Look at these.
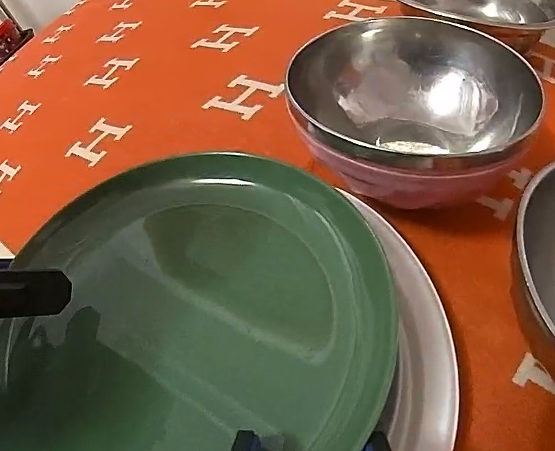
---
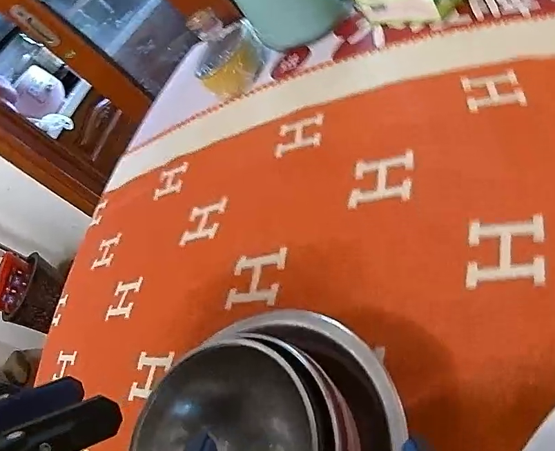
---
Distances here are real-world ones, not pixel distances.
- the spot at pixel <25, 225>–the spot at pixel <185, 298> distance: 1448 millimetres
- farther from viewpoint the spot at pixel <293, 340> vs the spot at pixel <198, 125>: The spot at pixel <198, 125>
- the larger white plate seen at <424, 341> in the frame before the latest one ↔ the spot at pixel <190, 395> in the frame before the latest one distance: 93 millimetres
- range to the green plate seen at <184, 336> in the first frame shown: 162 millimetres
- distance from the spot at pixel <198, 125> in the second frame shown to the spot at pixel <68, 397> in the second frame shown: 392 millimetres
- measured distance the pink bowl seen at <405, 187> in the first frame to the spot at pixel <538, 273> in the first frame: 62 millimetres
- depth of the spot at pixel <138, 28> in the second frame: 854 millimetres
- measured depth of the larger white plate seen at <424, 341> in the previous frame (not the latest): 154 millimetres
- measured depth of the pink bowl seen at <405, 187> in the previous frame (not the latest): 165 millimetres
